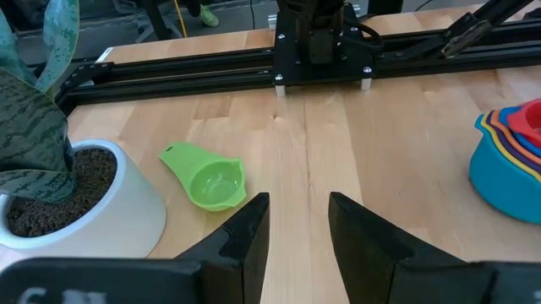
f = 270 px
the green cup at 210,180 offset from gripper (L/R):
71 millimetres left
the green cup at 210,180 approach depth from fingertips:
142 millimetres
